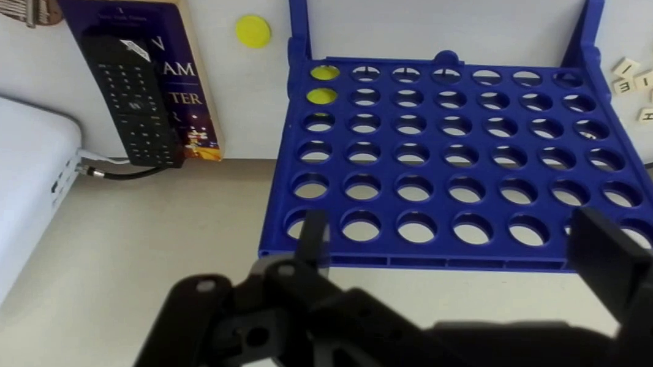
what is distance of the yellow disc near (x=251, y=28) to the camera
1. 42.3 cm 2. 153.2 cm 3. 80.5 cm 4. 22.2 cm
1.
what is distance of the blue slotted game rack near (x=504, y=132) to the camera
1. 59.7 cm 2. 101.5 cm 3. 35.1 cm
3.
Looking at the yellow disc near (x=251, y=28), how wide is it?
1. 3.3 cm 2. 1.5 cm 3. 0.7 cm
1.
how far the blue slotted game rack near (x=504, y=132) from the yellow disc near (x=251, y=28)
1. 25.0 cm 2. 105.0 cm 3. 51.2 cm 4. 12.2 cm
1.
